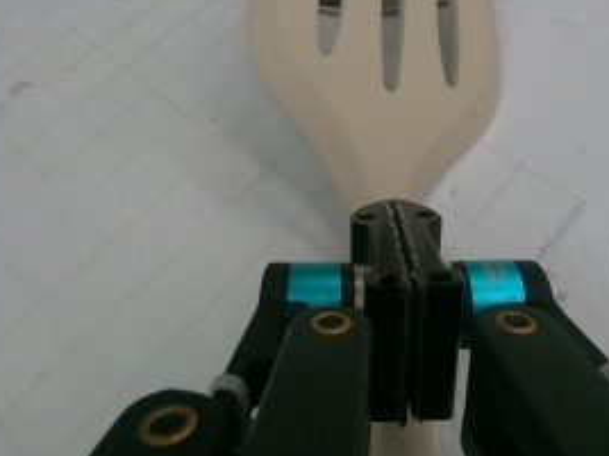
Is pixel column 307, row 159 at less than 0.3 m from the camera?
yes
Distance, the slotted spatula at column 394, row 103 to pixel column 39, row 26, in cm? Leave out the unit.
16.8
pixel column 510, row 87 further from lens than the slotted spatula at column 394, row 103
yes
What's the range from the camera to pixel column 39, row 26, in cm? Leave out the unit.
21.2
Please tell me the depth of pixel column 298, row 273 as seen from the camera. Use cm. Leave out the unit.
8.1
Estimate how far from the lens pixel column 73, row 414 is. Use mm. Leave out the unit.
127
